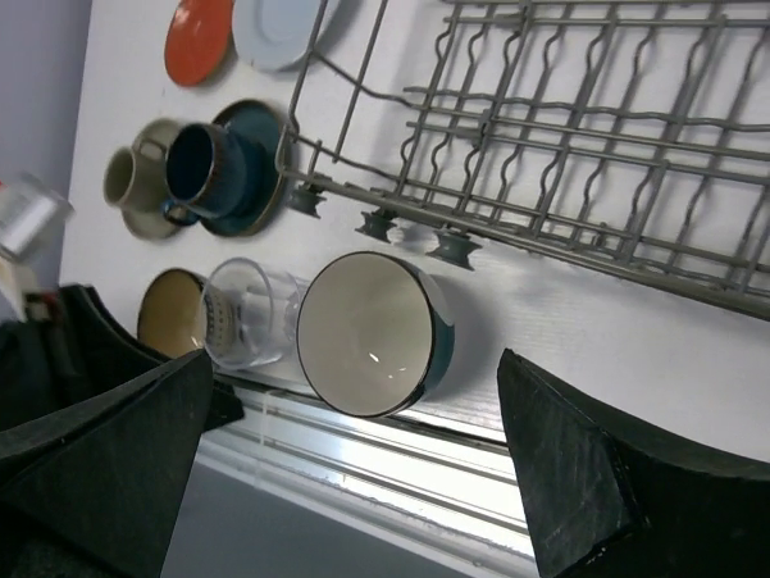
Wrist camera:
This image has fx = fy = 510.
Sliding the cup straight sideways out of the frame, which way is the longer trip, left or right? Right.
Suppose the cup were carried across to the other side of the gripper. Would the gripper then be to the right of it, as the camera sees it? No.
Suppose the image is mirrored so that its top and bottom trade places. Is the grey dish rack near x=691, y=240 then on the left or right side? Right.
